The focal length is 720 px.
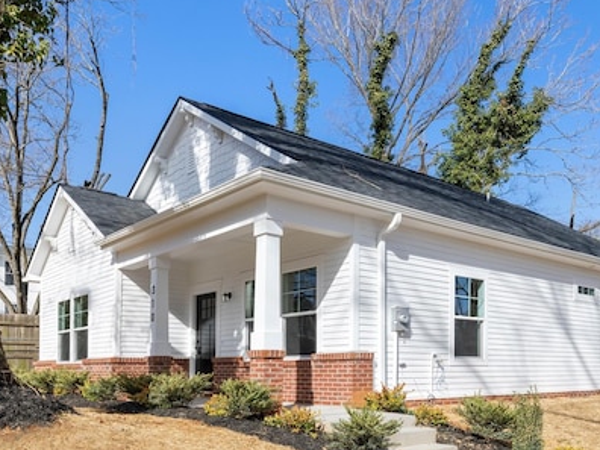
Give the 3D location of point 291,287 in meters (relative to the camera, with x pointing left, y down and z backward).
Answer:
(0.14, 1.05, -12.32)

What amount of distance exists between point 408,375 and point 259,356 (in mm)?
2842

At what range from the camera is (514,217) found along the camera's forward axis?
53.9 feet

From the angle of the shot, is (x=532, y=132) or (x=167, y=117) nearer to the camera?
(x=167, y=117)

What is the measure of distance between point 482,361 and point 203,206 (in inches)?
220

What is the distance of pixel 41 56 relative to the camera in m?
7.05

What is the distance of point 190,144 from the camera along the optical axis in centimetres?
1419

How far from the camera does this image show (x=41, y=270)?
19.1 m

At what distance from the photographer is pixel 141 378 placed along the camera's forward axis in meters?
11.1

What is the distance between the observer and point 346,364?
34.7ft

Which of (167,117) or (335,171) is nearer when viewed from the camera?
(335,171)

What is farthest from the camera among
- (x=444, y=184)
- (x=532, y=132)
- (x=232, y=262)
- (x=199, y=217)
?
(x=532, y=132)

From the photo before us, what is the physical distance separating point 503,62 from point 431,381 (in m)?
18.7

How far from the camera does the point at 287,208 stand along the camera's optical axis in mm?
10127

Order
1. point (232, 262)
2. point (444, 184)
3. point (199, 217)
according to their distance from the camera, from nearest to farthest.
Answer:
point (199, 217)
point (232, 262)
point (444, 184)

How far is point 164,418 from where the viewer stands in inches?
351

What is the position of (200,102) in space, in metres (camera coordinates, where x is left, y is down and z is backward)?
(1.96, -2.43, -14.09)

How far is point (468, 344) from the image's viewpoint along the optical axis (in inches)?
492

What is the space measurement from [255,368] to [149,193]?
770 centimetres

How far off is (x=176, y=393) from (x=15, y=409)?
3.99 metres

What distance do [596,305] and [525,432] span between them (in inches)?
414

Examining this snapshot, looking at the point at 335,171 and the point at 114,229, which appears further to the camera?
the point at 114,229

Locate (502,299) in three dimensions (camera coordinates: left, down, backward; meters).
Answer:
(-3.69, 1.35, -13.07)
